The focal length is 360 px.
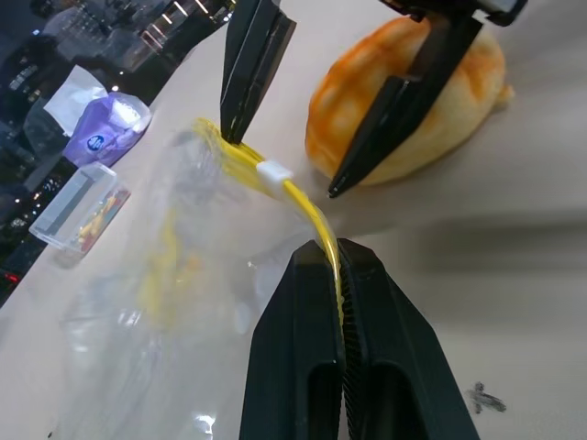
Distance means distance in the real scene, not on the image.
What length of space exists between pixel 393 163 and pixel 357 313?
9.2cm

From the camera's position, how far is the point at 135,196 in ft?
1.315

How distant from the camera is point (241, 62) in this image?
114mm

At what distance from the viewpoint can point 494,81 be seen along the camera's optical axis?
13.5 centimetres

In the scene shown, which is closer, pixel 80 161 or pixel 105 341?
pixel 105 341

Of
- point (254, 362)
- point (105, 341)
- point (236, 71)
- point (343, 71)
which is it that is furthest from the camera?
point (105, 341)

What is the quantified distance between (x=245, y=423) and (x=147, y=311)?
0.171 m

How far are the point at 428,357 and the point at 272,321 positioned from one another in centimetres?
2.8

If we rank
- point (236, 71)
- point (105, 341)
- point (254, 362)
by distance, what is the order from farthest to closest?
point (105, 341), point (236, 71), point (254, 362)

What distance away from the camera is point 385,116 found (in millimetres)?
116

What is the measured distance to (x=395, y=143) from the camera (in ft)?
0.397

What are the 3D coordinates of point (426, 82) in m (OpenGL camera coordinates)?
(0.041, 0.043, -0.111)

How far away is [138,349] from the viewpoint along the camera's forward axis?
19.0 cm

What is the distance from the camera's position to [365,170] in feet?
0.414

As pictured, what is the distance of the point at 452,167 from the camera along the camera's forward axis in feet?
0.446

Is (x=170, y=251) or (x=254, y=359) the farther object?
(x=170, y=251)

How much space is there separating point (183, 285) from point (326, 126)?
0.373ft

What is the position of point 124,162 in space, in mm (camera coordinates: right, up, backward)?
(-251, 89, -536)

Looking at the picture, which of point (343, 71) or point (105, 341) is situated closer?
point (343, 71)

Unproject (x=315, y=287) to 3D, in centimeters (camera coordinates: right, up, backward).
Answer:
(0.4, -1.3, -7.0)

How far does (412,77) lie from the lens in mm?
116

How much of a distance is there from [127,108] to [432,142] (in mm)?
532
